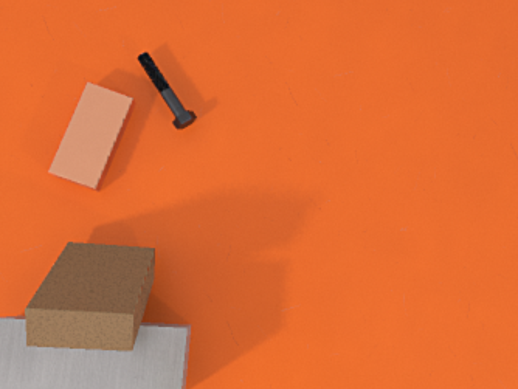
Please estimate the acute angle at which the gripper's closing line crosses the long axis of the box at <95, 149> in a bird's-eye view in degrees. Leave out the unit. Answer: 71
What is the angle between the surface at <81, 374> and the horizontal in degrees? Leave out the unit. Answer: 0
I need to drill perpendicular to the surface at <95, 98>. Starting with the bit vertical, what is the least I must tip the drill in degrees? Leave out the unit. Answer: 0
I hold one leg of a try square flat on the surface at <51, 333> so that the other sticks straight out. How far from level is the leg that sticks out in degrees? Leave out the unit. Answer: 59
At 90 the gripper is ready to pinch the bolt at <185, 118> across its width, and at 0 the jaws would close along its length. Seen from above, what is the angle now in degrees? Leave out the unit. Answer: 56
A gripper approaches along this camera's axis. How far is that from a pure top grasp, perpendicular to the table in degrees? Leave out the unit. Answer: 10
